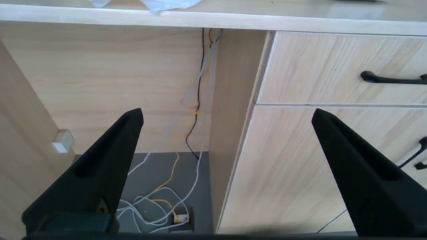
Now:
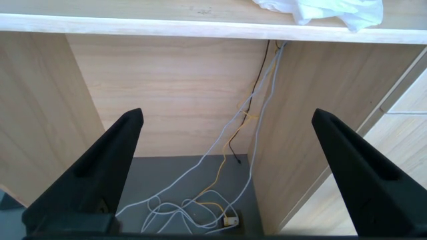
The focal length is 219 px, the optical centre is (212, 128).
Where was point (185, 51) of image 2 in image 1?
[119, 46]
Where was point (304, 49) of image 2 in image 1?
[223, 41]
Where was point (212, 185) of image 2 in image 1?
[167, 182]
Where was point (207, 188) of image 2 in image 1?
[161, 185]
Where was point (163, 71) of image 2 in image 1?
[103, 66]
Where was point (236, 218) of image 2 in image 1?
[187, 215]
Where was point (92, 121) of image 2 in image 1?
[38, 115]
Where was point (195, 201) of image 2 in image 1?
[147, 197]
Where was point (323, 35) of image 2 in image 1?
[130, 19]
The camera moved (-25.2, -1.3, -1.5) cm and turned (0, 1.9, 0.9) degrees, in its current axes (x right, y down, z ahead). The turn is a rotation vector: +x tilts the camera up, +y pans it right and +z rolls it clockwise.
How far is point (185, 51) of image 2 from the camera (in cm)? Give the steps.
Match in image 1: (119, 46)
Lens distortion: small
Corrected for the turn = (119, 46) rotated by (0, -1.9, -0.9) degrees = (109, 46)
Parallax in x = 109 − 185 = -76 px
Pixels from centre = 109 − 212 = -103 px
Depth = (focal length × move right − pixels from centre × move ahead) ÷ parallax = (219 × (-25.2) − (-103) × (-1.5)) ÷ (-76) = (-5518.8 − 154.5) ÷ (-76) = -5673.3 ÷ (-76) = 74.6 cm
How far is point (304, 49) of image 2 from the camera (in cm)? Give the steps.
Match in image 1: (223, 41)
Lens distortion: small
Corrected for the turn = (223, 41) rotated by (0, -1.9, -0.9) degrees = (214, 41)
Parallax in x = 214 − 304 = -90 px
Pixels from centre = 214 − 212 = 2 px
Depth = (focal length × move right − pixels from centre × move ahead) ÷ parallax = (219 × (-25.2) − 2 × (-1.5)) ÷ (-90) = (-5518.8 − (-3)) ÷ (-90) = -5515.8 ÷ (-90) = 61.3 cm
